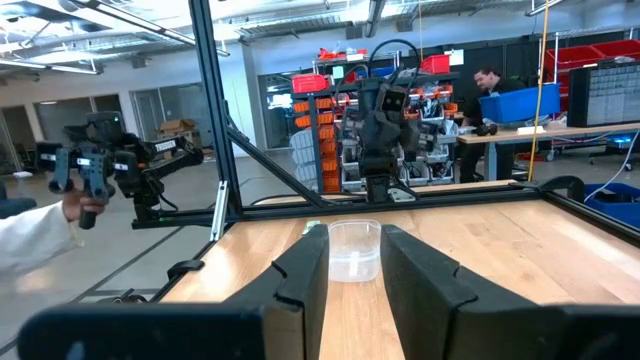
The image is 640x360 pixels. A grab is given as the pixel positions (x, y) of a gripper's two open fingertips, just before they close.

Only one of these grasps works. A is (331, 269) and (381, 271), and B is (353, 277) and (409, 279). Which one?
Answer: A

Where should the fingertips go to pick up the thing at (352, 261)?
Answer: [[330, 270], [382, 271]]

